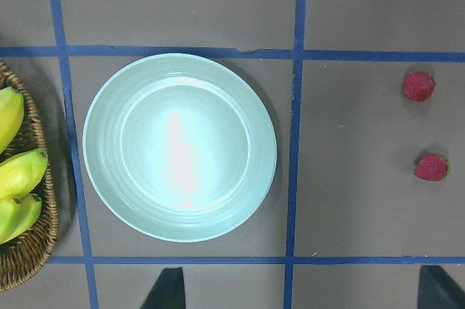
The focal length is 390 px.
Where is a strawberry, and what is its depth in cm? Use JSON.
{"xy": [433, 167], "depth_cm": 40.9}
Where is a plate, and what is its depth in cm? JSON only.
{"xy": [180, 149], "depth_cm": 41.4}
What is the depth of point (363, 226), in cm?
45.6
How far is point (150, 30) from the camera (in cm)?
38.4
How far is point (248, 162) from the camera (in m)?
0.419
